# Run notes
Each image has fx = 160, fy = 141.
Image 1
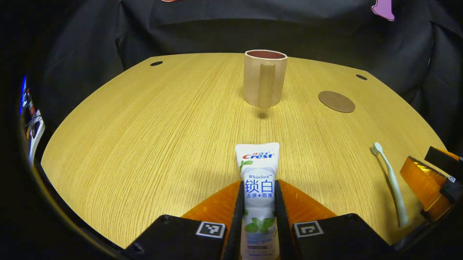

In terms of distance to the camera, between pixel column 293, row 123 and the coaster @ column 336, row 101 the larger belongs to the coaster @ column 336, row 101.
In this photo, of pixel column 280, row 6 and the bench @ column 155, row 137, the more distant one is pixel column 280, row 6.
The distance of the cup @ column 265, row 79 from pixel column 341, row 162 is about 0.183 m.
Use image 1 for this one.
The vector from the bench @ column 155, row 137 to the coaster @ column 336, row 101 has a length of 0.373 m.
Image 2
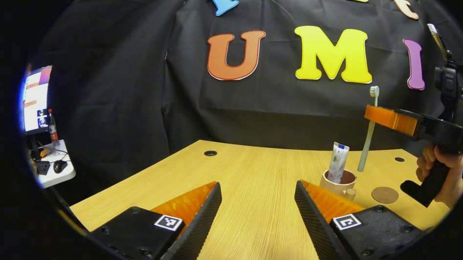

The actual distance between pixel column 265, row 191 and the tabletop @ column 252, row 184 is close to 0.043 m.
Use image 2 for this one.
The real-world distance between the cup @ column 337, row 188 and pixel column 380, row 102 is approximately 0.520 m.
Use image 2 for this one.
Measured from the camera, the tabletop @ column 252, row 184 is 0.385 m away.
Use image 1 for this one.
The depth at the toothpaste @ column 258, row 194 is 0.130 m.
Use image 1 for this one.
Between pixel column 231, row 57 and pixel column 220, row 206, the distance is 0.559 m.
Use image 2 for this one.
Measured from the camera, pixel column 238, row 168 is 0.473 m away.
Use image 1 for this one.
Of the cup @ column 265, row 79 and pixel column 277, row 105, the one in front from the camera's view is the cup @ column 265, row 79.
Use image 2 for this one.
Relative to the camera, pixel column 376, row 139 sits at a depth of 0.464 m.
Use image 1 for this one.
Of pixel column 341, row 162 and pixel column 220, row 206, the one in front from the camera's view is pixel column 220, row 206.
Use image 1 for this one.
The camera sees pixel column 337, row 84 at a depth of 0.352 m.
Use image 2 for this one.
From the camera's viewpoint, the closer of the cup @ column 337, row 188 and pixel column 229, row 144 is the cup @ column 337, row 188.
